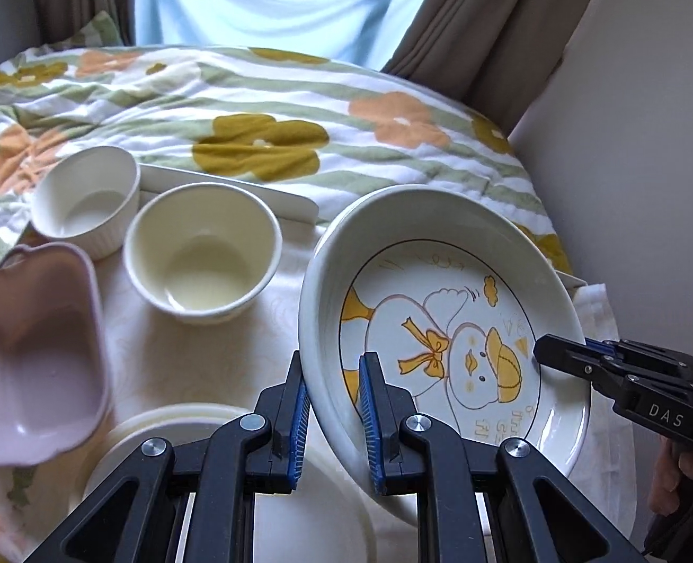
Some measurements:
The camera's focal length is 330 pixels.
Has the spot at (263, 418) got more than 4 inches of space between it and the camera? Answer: no
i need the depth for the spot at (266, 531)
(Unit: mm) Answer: roughly 169 millimetres
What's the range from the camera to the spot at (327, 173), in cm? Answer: roughly 63 centimetres
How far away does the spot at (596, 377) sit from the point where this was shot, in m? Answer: roughly 0.13 metres
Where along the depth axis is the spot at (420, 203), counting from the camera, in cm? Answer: roughly 15 centimetres
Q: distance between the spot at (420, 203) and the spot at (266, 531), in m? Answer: roughly 0.23 metres
